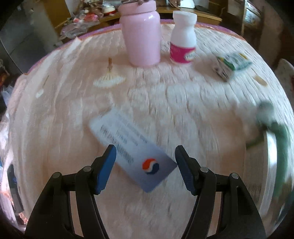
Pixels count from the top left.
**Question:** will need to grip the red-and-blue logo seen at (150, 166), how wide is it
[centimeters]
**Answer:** That'd be about 1.8 cm.

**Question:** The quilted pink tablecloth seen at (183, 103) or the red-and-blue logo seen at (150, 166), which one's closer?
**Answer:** Pretty sure it's the red-and-blue logo.

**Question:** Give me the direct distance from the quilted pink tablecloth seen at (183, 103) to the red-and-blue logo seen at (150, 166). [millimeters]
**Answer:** Somewhere around 99 mm.

